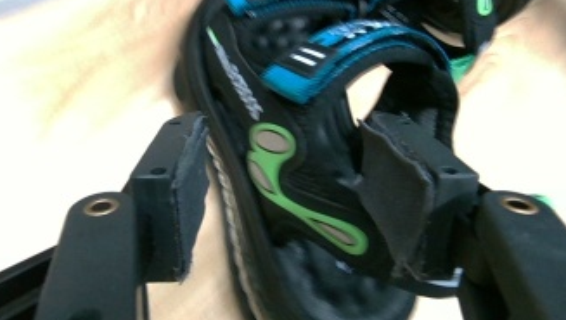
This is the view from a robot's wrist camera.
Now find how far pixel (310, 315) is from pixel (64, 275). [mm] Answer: Roughly 98 mm.
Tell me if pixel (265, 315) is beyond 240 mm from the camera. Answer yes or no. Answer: No.
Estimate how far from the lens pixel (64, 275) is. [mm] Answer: Roughly 56 mm.
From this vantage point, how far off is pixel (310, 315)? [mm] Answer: Roughly 135 mm.
